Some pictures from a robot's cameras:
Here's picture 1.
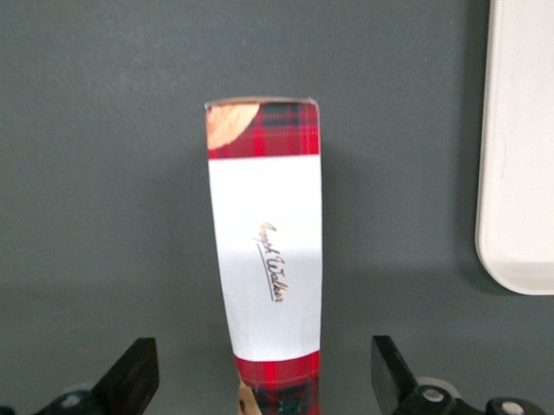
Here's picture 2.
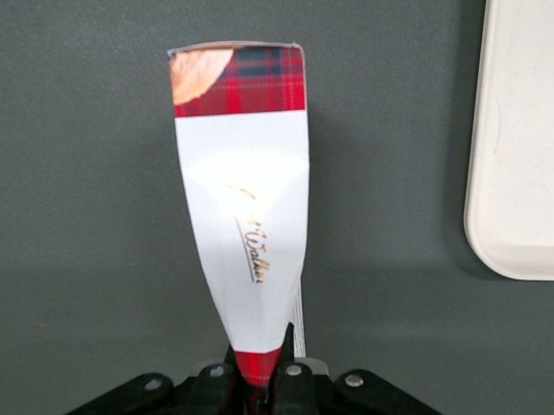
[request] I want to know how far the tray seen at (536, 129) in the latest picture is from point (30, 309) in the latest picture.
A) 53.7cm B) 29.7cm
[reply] B
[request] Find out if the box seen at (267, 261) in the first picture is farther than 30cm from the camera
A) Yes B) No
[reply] B
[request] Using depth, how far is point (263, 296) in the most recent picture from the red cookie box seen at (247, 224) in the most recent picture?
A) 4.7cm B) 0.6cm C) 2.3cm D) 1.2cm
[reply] C
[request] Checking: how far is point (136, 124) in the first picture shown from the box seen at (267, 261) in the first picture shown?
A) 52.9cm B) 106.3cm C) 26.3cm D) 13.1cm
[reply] D
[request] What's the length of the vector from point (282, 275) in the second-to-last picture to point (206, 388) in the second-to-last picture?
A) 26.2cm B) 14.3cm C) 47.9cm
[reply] B
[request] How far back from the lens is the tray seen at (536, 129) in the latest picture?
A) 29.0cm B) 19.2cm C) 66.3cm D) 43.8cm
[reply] B
